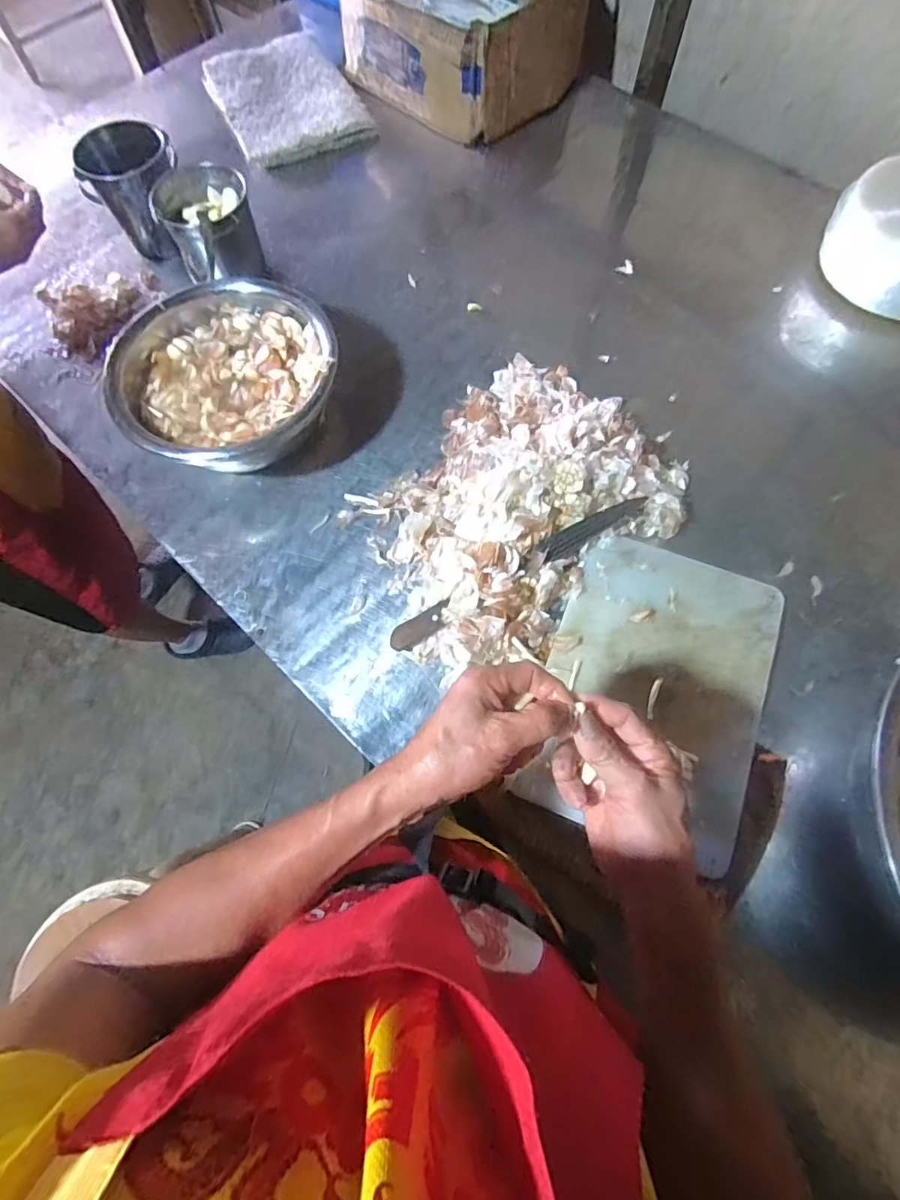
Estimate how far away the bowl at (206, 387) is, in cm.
73.1
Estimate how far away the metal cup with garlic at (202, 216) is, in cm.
81.6
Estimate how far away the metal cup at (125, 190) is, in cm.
87.1
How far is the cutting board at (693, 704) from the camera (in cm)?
61.0
